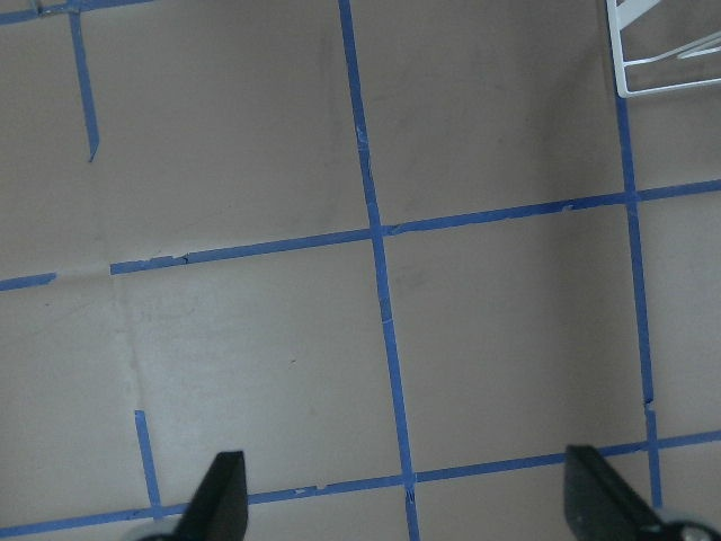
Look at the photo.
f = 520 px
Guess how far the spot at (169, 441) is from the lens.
50.2 centimeters

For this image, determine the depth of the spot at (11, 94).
47.3 centimeters

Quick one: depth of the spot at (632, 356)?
49.7 centimeters

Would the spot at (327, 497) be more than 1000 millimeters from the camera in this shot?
no

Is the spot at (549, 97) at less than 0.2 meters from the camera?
no

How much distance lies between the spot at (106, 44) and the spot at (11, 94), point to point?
9.9 centimeters

